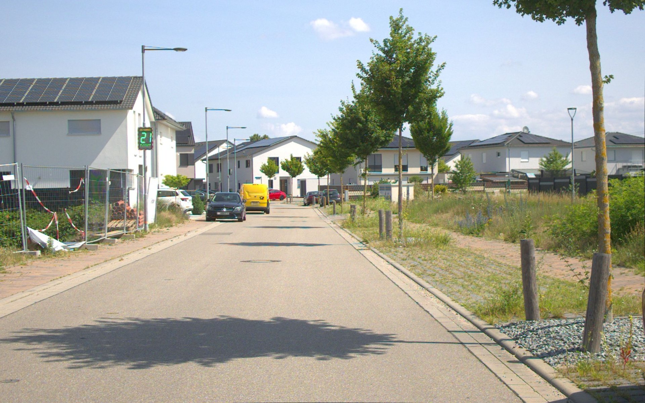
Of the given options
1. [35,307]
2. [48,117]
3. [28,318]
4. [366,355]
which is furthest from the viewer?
[48,117]

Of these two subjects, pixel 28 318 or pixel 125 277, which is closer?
pixel 28 318

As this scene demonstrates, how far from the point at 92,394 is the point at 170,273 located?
11.7 metres

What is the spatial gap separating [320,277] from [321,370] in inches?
380

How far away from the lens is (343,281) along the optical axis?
60.0 ft

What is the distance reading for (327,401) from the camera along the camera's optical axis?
26.1 feet

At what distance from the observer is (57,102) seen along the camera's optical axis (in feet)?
189

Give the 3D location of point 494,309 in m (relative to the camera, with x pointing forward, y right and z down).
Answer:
(12.97, 1.96, 1.25)

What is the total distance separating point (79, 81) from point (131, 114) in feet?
16.5

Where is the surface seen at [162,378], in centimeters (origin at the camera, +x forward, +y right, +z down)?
(892, -122, 140)

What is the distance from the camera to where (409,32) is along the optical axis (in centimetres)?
3093

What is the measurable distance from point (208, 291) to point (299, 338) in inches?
205

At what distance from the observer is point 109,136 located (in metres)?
57.2

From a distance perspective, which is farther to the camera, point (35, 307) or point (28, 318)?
point (35, 307)

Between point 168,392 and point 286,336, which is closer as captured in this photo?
point 168,392

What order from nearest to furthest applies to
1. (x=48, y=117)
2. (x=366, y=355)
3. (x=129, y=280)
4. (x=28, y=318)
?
(x=366, y=355), (x=28, y=318), (x=129, y=280), (x=48, y=117)

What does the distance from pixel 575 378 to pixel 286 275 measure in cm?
1100

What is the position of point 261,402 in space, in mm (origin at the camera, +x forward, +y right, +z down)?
(7879, -400, 1398)

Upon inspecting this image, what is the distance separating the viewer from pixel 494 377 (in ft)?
29.6

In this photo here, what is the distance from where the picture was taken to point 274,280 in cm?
1831

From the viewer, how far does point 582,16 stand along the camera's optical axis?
33.8ft

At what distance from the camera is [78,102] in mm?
57394

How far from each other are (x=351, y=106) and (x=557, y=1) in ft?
117
